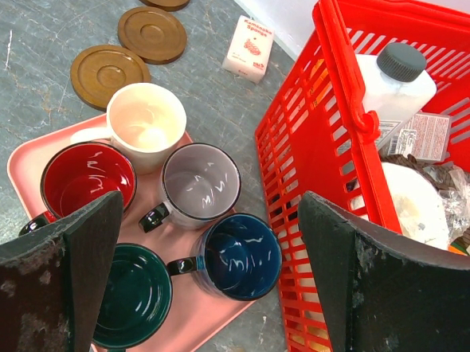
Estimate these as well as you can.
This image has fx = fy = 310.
which direction does the red mug at [84, 170] need to go to line up with the gripper, right or left as seen in the picture?
Right
one word, left or right: which side of the red basket at [315, 116] is the pink tray at [197, 314] on in the picture?
Left
Where is the red basket at [315, 116] vertically in the frame compared to the red mug at [84, 170], up or down?
Up
With respect to the pink tray at [197, 314], does the red mug at [84, 170] appear down or up in the frame?
Up
